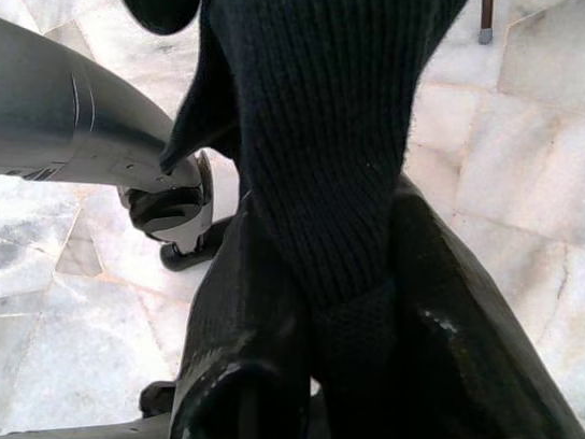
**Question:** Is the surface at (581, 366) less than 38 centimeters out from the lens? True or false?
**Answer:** false

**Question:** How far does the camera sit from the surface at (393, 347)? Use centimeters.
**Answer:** I'd estimate 6.0 centimeters.

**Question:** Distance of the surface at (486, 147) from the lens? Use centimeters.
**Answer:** 82.7 centimeters, roughly.

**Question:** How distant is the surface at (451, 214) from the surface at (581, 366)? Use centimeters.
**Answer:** Roughly 31.0 centimeters in a straight line.

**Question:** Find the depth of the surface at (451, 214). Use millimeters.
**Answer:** Its depth is about 795 millimeters.

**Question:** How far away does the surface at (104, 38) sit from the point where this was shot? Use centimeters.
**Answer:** Approximately 94.9 centimeters.

